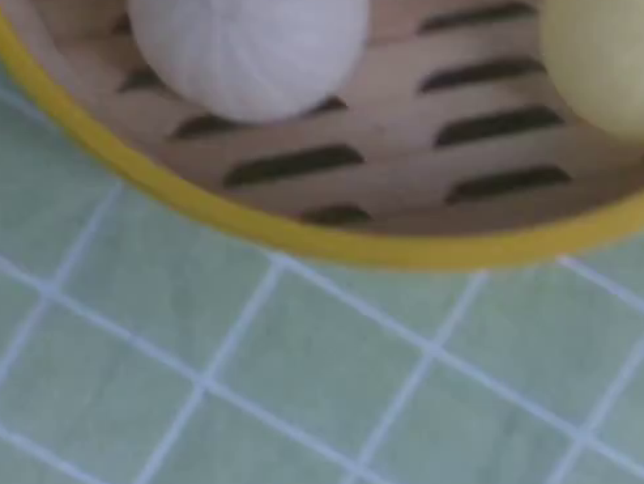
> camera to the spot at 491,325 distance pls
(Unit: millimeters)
It's about 320 millimeters away.
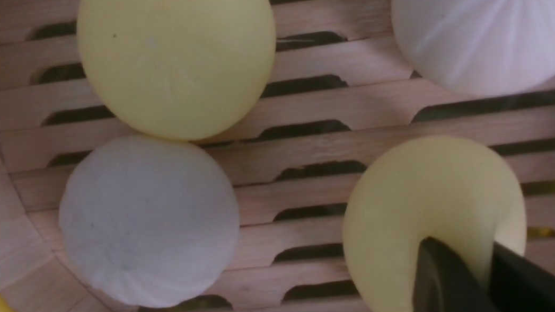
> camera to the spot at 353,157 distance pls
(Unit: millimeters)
It's about 156 millimeters away.
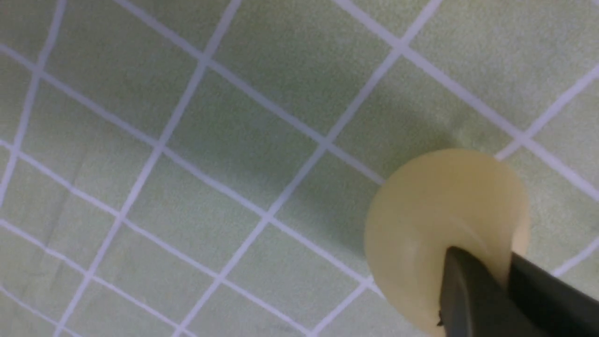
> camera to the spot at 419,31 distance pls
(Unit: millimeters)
It's about 131 millimeters away.
